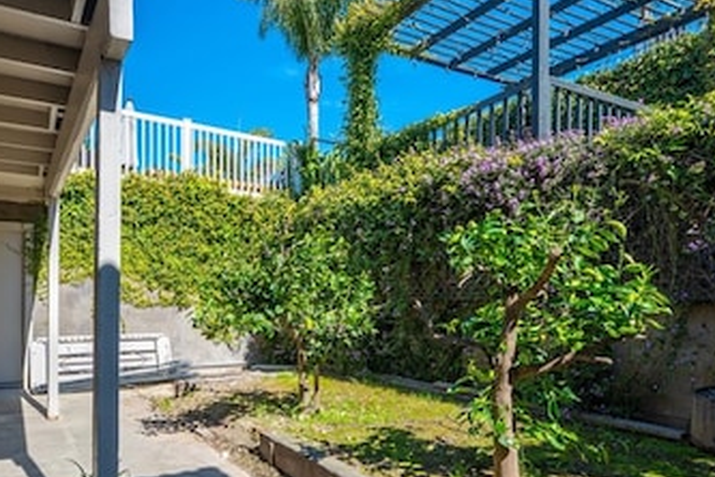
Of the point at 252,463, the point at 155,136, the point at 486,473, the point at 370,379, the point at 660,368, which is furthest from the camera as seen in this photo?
the point at 155,136

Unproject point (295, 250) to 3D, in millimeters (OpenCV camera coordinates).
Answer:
(-570, 127, 4712)

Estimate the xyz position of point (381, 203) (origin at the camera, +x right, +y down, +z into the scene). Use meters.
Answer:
(0.23, -0.37, 6.51)

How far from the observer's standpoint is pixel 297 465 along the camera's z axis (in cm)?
325

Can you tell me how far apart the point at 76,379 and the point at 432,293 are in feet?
14.8

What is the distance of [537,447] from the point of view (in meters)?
3.57

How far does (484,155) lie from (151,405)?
166 inches

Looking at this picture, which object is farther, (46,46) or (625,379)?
(625,379)

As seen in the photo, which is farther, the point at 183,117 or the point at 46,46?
the point at 183,117

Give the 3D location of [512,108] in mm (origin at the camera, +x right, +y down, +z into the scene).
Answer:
(1619, -1355, 6349)

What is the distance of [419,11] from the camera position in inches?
281

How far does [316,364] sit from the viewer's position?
4538mm

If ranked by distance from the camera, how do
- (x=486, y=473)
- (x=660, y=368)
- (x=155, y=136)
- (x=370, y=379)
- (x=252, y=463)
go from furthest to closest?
(x=155, y=136) → (x=370, y=379) → (x=660, y=368) → (x=252, y=463) → (x=486, y=473)

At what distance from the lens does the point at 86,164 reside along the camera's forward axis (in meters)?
7.46

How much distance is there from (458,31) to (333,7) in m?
7.04

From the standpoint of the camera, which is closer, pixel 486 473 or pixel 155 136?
pixel 486 473

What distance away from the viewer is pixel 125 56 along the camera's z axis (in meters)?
2.33

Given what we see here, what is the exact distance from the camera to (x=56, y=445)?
12.7 ft

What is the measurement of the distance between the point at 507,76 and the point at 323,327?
224 inches

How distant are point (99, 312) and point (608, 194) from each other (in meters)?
3.98

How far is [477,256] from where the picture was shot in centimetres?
274

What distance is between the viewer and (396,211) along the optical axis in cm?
627

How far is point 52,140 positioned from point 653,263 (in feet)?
16.2
